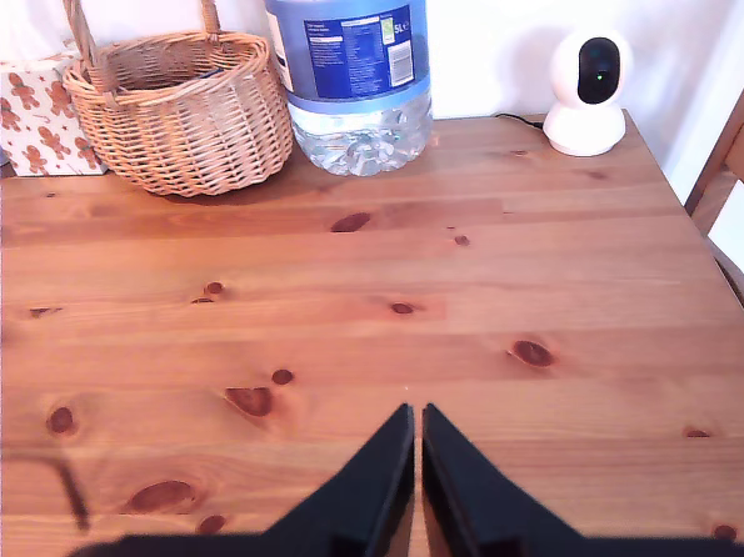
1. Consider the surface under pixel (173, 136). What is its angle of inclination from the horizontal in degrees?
about 89 deg
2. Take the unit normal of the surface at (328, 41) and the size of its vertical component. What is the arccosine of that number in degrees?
about 86 deg
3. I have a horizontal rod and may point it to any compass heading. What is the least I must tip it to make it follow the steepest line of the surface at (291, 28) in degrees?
about 89 deg
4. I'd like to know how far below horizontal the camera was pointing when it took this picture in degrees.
about 38 deg
